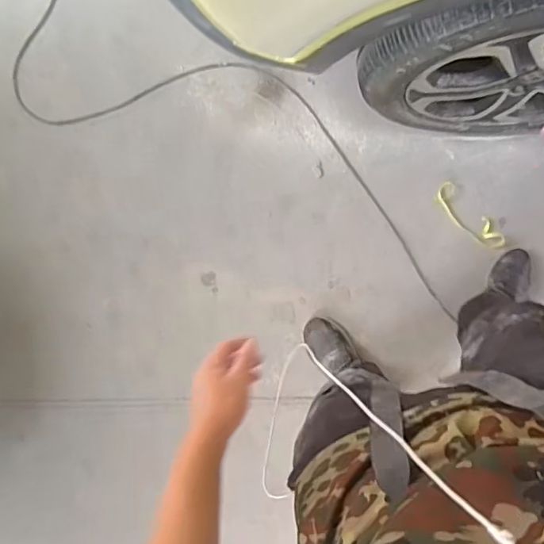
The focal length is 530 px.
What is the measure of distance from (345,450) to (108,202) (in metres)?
1.060

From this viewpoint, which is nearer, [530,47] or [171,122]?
[530,47]

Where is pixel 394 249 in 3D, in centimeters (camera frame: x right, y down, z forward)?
(30.2, -5.6, 130.5)

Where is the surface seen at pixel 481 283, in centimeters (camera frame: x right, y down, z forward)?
(49.7, 2.7, 125.6)

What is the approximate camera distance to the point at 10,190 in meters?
1.456

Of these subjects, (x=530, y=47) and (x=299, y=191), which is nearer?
(x=530, y=47)

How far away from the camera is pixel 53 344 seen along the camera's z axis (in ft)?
4.611

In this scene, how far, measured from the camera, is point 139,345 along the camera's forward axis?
4.456ft

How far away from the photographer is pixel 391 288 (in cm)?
129.9

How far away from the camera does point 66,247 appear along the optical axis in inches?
55.42

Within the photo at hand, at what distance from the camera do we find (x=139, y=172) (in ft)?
4.557

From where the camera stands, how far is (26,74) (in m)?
1.407

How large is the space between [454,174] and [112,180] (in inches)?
34.37

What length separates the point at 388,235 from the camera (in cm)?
130.7

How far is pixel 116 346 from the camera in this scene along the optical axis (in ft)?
4.492

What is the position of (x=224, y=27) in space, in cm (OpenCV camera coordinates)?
(-7.7, -39.0, 84.5)

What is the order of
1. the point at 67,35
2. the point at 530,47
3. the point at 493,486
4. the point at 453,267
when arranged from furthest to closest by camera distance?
the point at 67,35
the point at 453,267
the point at 530,47
the point at 493,486

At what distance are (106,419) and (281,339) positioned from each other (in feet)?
1.654

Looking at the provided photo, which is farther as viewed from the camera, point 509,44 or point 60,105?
point 60,105

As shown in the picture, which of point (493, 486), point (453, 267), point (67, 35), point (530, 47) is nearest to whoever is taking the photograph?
point (493, 486)

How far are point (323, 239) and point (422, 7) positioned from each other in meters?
0.712

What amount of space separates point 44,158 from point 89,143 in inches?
5.39

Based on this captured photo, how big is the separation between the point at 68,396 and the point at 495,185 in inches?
48.05
